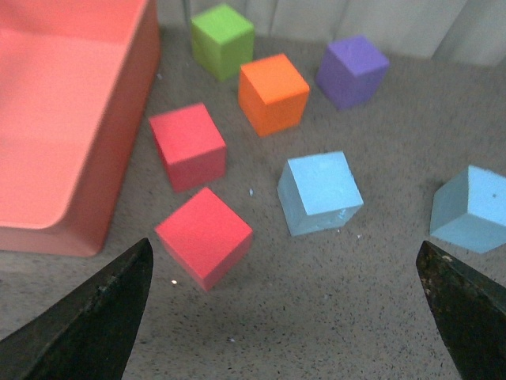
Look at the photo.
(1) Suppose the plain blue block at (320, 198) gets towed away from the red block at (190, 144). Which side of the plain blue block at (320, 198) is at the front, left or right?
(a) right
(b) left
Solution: a
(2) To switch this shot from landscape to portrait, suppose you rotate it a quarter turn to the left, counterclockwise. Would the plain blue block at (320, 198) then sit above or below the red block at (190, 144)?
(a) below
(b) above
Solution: b
